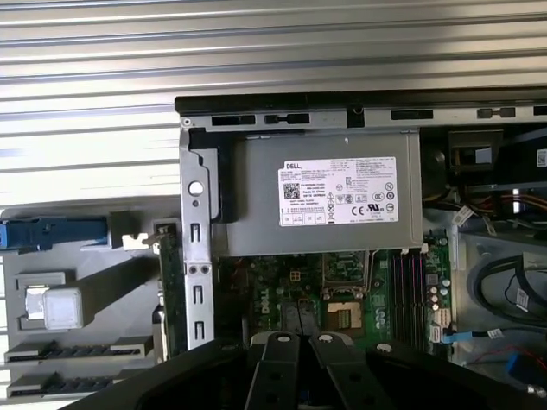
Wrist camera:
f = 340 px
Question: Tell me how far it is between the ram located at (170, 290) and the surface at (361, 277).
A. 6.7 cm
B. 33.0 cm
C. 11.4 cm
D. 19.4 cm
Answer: D

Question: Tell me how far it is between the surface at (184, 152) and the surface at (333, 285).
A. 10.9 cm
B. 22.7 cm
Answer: B

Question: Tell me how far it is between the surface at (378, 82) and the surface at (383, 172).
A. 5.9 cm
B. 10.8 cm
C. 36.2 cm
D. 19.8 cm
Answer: D

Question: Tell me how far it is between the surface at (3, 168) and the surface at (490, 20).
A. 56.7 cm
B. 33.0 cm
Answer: A

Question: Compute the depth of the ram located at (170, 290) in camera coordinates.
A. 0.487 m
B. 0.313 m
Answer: B

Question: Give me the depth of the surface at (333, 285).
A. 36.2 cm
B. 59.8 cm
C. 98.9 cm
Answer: A

